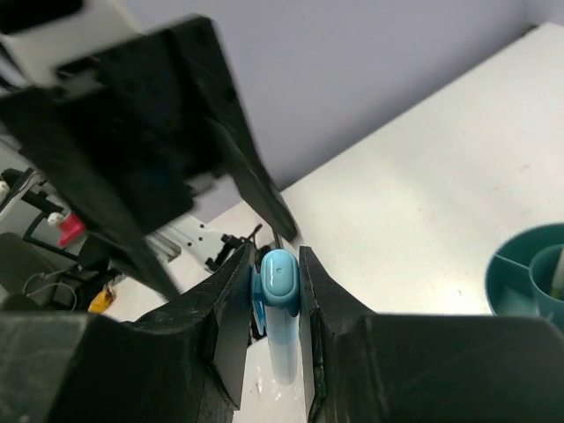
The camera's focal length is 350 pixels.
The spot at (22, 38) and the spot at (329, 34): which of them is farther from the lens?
the spot at (329, 34)

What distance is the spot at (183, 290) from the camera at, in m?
0.820 m

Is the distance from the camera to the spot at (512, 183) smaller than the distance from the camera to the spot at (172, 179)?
no

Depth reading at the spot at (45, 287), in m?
2.342 m

